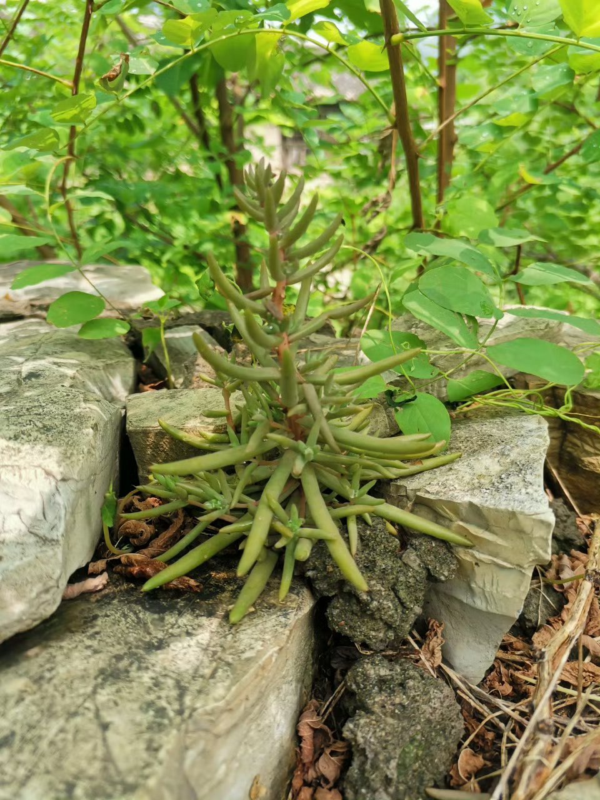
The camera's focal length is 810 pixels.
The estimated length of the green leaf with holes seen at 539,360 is 5.0 centimeters.
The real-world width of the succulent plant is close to 13.6 centimeters.
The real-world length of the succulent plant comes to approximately 19.4 centimeters.
